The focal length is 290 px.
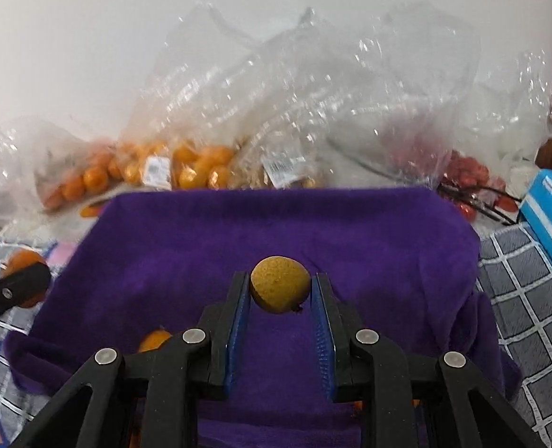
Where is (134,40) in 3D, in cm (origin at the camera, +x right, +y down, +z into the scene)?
(-20.2, -25.4, 31.5)

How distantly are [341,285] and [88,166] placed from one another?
1.233ft

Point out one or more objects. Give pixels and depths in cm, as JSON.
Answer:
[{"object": "small yellow-brown fruit", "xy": [278, 284], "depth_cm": 11.3}, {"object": "purple towel", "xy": [275, 225], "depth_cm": 27.3}]

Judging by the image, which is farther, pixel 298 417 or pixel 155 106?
pixel 155 106

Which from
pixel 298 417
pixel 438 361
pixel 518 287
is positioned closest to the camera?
pixel 438 361

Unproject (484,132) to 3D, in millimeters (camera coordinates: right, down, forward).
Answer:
(259, -111, 283)

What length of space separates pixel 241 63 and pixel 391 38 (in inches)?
8.01

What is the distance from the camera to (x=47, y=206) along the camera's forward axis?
0.322 meters

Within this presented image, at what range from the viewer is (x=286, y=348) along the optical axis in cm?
18.4

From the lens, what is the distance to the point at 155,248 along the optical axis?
26.6cm

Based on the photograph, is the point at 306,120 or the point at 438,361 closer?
the point at 438,361

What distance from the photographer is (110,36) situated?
308 mm

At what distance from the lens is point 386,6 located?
0.907 feet

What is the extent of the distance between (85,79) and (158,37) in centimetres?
14.9

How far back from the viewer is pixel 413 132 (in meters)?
0.235

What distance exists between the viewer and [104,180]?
0.367 meters

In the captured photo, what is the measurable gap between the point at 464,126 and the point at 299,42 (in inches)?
9.05

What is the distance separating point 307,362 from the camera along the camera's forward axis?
17.5cm
